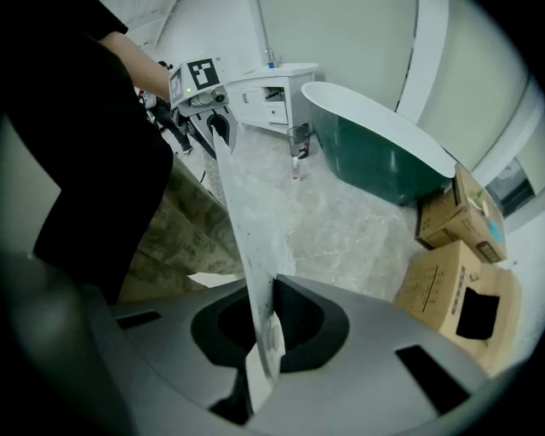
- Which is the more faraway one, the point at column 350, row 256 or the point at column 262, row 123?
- The point at column 262, row 123.
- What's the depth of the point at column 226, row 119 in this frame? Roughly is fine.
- 225 millimetres.
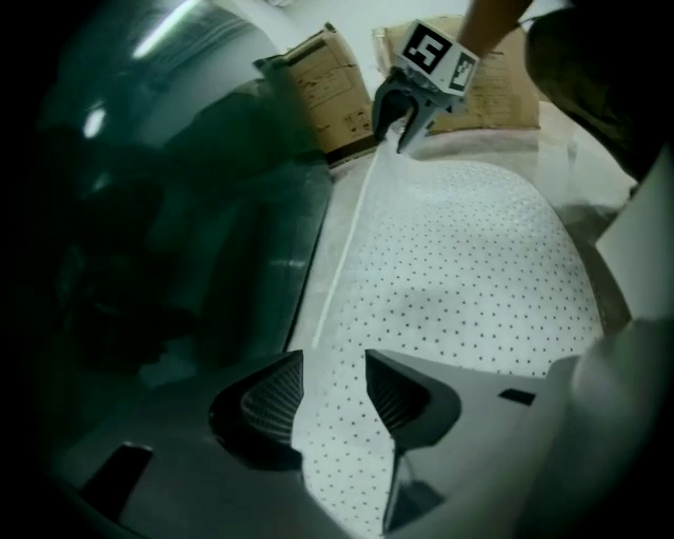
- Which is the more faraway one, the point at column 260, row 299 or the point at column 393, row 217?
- The point at column 393, row 217.
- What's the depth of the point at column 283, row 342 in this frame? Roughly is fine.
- 232 millimetres.
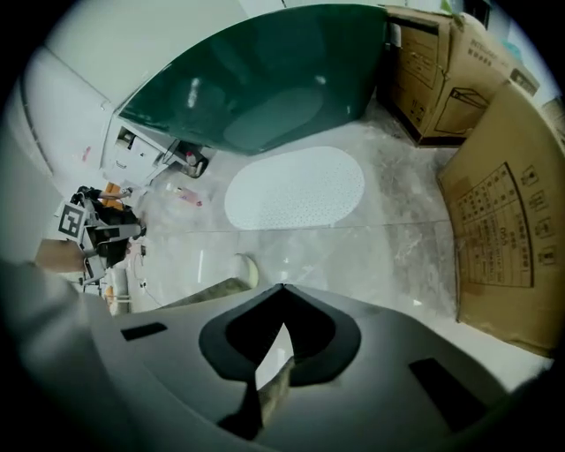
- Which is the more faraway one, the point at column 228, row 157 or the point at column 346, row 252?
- The point at column 228, row 157.
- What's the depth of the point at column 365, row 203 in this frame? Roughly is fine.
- 467 millimetres.
